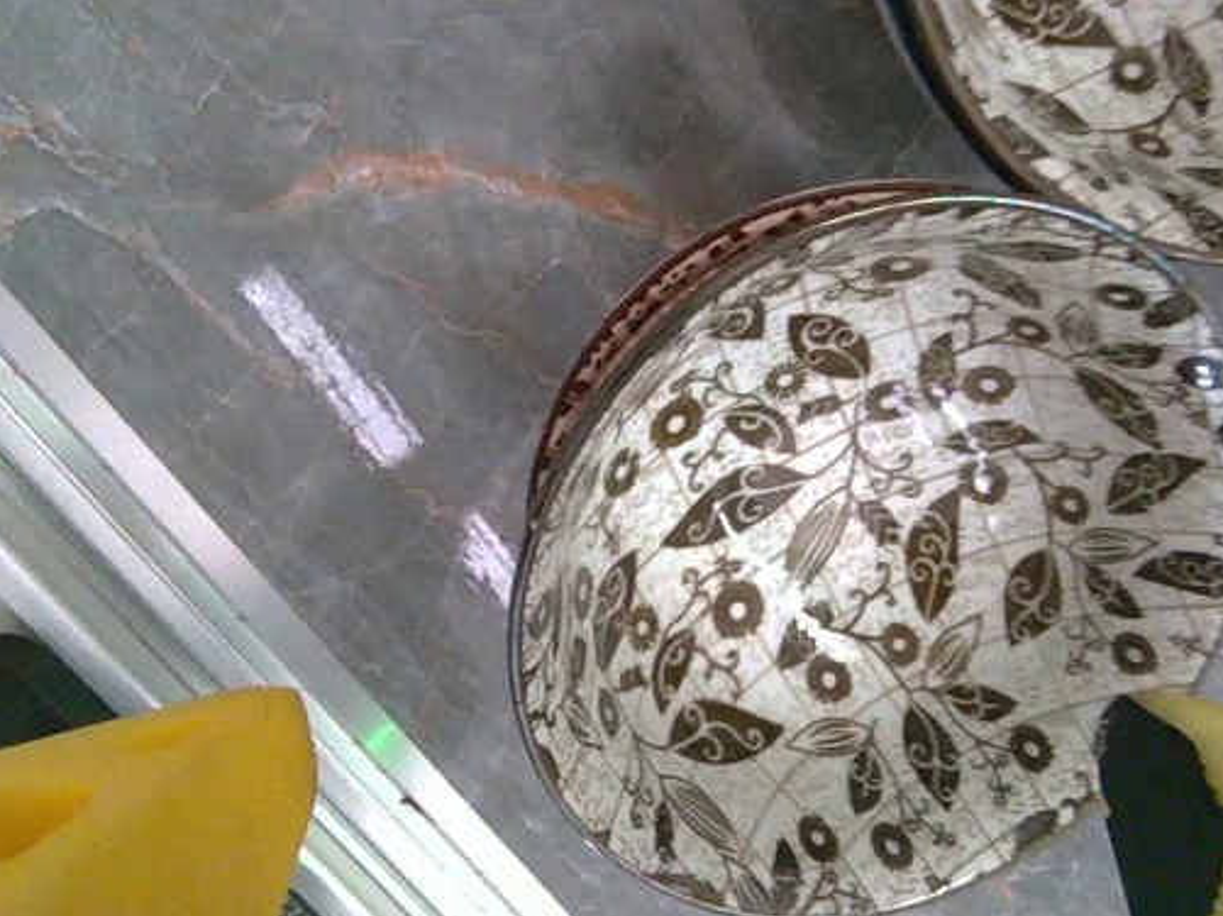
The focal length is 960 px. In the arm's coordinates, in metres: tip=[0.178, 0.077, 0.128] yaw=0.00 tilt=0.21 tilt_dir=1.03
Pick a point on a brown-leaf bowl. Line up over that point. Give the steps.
Brown-leaf bowl: at (882, 563)
Spot straight below the gripper: (653, 474)
Gap right in the picture ≈ 0.045 m
Gap up in the picture ≈ -0.026 m
Picture right, in the arm's axes = (cos(yaw), sin(yaw)) = (cos(0.00), sin(0.00)) = (1.000, 0.000)
Picture up, in the arm's axes = (-sin(yaw), cos(yaw)) = (0.000, 1.000)
Move = gap right × picture right + gap up × picture up = 0.045 × (1.000, 0.000) + (-0.026) × (0.000, 1.000) = (0.045, -0.026) m
New position = tip + move = (0.178, 0.077) + (0.045, -0.026) = (0.223, 0.051) m
Distance to move = √(0.045² + (-0.026)²) = 0.052 m
Lined up before moving (within 0.02 m)? 0.052 ≥ 0.02, so no
